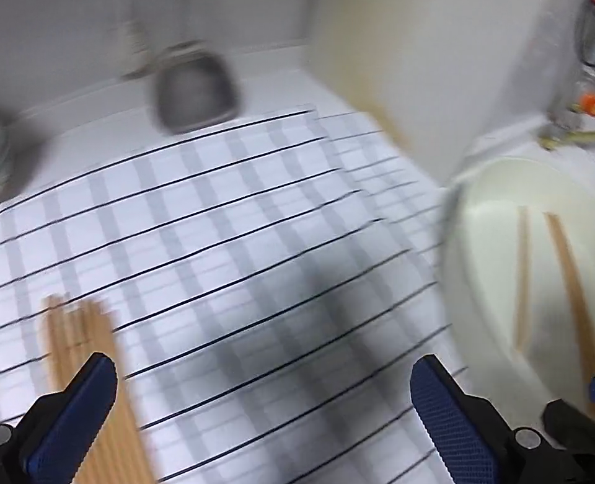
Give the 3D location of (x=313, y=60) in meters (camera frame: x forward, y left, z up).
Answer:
(0.492, -0.027, 0.254)

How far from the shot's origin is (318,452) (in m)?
0.234

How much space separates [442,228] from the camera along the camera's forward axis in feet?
1.231

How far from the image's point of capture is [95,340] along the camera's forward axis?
0.247 meters

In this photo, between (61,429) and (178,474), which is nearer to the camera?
(61,429)

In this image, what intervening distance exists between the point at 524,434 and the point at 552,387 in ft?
0.911

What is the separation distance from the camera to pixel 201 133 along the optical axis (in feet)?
1.184

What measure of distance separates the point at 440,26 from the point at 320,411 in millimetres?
366

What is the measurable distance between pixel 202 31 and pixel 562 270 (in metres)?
0.493

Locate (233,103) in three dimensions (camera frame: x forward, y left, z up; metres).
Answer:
(0.393, 0.068, 0.152)

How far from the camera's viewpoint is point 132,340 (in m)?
0.256

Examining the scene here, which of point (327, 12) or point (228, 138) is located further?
point (327, 12)

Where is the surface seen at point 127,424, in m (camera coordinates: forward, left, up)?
(0.218, 0.113, -0.124)

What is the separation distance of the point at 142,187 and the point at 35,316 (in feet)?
0.498

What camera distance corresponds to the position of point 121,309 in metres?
0.268

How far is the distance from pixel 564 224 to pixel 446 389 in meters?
0.415

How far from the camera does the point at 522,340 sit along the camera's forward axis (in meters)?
0.287

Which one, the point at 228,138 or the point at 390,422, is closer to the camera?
the point at 390,422

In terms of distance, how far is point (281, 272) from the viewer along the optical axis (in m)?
0.313

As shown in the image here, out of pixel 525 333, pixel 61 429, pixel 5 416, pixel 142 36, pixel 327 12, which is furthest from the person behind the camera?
pixel 327 12

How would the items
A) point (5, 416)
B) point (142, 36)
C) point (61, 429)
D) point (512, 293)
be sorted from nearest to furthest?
point (61, 429)
point (5, 416)
point (512, 293)
point (142, 36)

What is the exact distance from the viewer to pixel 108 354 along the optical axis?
0.798ft

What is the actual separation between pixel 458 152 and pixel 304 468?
0.335 m
